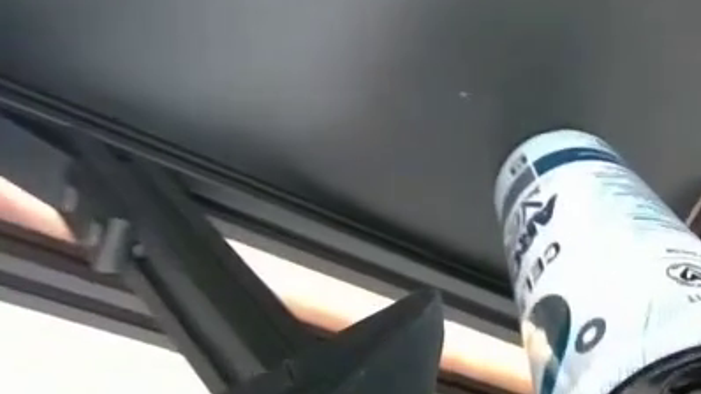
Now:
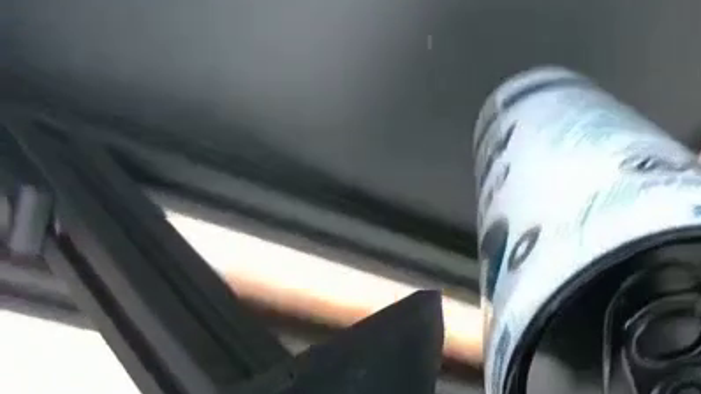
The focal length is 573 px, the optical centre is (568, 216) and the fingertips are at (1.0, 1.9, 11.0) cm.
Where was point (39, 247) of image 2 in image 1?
[121, 269]
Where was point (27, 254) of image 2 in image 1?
[109, 274]
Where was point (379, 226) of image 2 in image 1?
[416, 260]
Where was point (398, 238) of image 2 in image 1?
[434, 273]
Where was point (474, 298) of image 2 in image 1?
[514, 338]
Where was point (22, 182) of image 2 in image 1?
[108, 208]
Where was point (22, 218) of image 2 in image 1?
[110, 243]
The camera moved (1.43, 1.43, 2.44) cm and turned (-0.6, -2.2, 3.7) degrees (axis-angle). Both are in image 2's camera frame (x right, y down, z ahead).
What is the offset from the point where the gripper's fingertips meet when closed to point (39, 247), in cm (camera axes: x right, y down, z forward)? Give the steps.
Match in image 1: (121, 269)
Lens distortion: small
Corrected for the turn = (121, 269) rotated by (0.6, 2.2, -3.7) degrees = (160, 289)
Disparity in x = 160 - 39 = 121 px
Pixels from centre = 160 - 568 = -408 px
Depth = (focal length × move right - pixels from centre × move ahead) / disparity = (573 × 1.43 - (-408) × 2.44) / 121 = (819.39 - (-995.52)) / 121 = 1814.91 / 121 = 15.0 cm
Right of the camera ≈ -14.1 cm
Down from the camera ≈ 0.8 cm
Offset = (right, down, depth) - fingertips = (-14.1, 0.8, 15.0) - (1.0, 1.9, 11.0) = (-15.1, -1.1, 4.0) cm
Would closing now pinch that exact spot? no
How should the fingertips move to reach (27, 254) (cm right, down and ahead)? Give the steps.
Match in image 1: (109, 274)
Lens distortion: small
Corrected for the turn = (109, 274) rotated by (0.6, 2.2, -3.7) degrees = (149, 294)
Disparity in x = 149 - 27 = 122 px
Pixels from centre = 149 - 568 = -419 px
Depth = (focal length × move right - pixels from centre × move ahead) / disparity = (573 × 1.43 - (-419) × 2.44) / 122 = (819.39 - (-1022.36)) / 122 = 1841.75 / 122 = 15.1 cm
Right of the camera ≈ -14.5 cm
Down from the camera ≈ 1.0 cm
Offset = (right, down, depth) - fingertips = (-14.5, 1.0, 15.1) - (1.0, 1.9, 11.0) = (-15.5, -0.9, 4.1) cm
Would closing now pinch that exact spot? no
